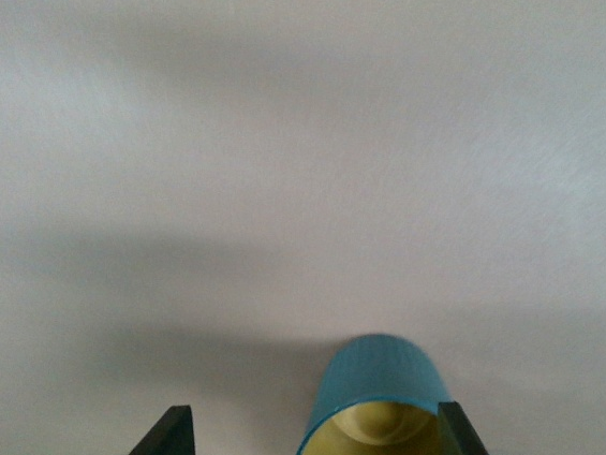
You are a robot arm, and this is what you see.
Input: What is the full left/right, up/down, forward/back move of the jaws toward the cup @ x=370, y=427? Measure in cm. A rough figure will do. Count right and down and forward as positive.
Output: [3, 5, 8]
